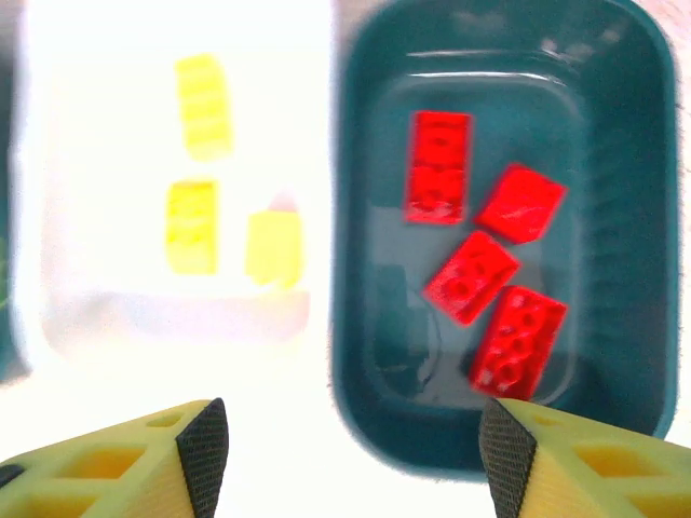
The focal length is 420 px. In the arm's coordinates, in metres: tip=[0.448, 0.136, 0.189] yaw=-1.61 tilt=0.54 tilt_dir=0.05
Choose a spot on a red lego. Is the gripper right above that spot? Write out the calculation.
Red lego: pixel (519, 339)
Where the gripper would land: (367, 341)
Gap right in the image ~ 0.088 m
Gap up in the image ~ 0.002 m
Image right, in the arm's axes = (cos(yaw), sin(yaw)) = (cos(-1.61), sin(-1.61)) = (-0.039, -0.999)
Image up, in the arm's axes = (-sin(yaw), cos(yaw)) = (0.999, -0.039)
Move = gap right * image right + gap up * image up = 0.088 * (-0.039, -0.999) + 0.002 * (0.999, -0.039) = (-0.001, -0.088) m
New position = tip + move = (0.448, 0.136) + (-0.001, -0.088) = (0.447, 0.048) m
Distance to move = sqrt((-0.001)**2 + (-0.088)**2) = 0.088 m
Lined up (within 0.02 m)? 0.088 >= 0.02, so no
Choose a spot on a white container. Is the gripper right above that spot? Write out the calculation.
White container: pixel (99, 155)
Where the gripper would land: (367, 341)
Gap right in the image ~ -0.174 m
Gap up in the image ~ 0.121 m
Image right, in the arm's axes = (cos(yaw), sin(yaw)) = (cos(-1.61), sin(-1.61)) = (-0.039, -0.999)
Image up, in the arm's axes = (-sin(yaw), cos(yaw)) = (0.999, -0.039)
Move = gap right * image right + gap up * image up = -0.174 * (-0.039, -0.999) + 0.121 * (0.999, -0.039) = (0.128, 0.169) m
New position = tip + move = (0.448, 0.136) + (0.128, 0.169) = (0.576, 0.305) m
Distance to move = sqrt(0.128**2 + 0.169**2) = 0.212 m
Lined up (within 0.02 m)? 0.212 >= 0.02, so no
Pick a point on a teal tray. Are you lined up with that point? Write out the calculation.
Teal tray: pixel (565, 81)
Where the gripper would land: (367, 341)
Gap right in the image ~ 0.125 m
Gap up in the image ~ 0.160 m
Image right, in the arm's axes = (cos(yaw), sin(yaw)) = (cos(-1.61), sin(-1.61)) = (-0.039, -0.999)
Image up, in the arm's axes = (-sin(yaw), cos(yaw)) = (0.999, -0.039)
Move = gap right * image right + gap up * image up = 0.125 * (-0.039, -0.999) + 0.160 * (0.999, -0.039) = (0.155, -0.131) m
New position = tip + move = (0.448, 0.136) + (0.155, -0.131) = (0.603, 0.005) m
Distance to move = sqrt(0.155**2 + (-0.131)**2) = 0.203 m
Lined up (within 0.02 m)? 0.203 >= 0.02, so no
